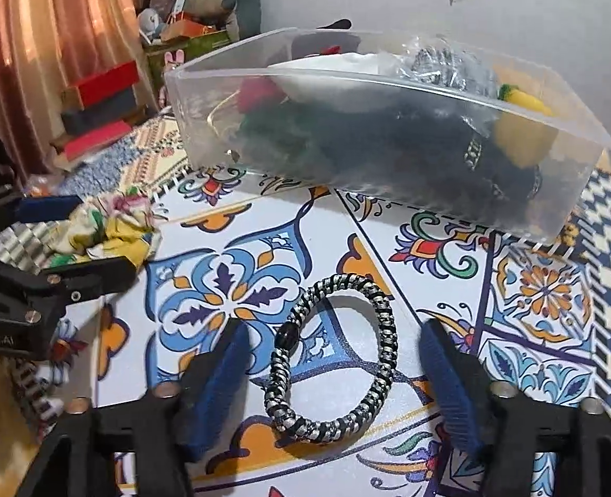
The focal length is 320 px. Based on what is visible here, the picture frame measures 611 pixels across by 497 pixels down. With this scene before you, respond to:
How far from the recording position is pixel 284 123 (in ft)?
0.566

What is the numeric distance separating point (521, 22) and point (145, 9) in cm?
203.3

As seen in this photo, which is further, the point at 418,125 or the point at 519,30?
the point at 519,30

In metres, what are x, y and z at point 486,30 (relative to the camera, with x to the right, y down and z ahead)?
(0.781, -0.977, 1.039)

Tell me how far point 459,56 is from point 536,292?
13.5cm

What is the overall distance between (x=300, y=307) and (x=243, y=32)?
5.737 feet

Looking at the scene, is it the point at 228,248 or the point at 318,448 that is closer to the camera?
the point at 318,448

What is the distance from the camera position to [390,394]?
0.349 feet

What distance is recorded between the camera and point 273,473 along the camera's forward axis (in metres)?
0.090

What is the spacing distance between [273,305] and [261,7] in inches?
74.40

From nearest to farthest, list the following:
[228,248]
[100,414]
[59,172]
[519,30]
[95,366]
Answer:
[100,414], [95,366], [228,248], [59,172], [519,30]

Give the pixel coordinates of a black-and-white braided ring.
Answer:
(336, 360)

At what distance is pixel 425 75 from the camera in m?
0.139

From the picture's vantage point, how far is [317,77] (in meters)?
0.141

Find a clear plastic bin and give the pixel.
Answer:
(572, 192)

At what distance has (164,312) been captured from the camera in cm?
14.2

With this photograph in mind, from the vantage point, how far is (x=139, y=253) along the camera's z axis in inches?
6.30

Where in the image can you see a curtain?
(52, 2)

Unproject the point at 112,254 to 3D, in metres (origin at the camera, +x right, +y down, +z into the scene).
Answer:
(-0.107, 0.003, 0.157)

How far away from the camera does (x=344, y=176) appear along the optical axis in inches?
7.23
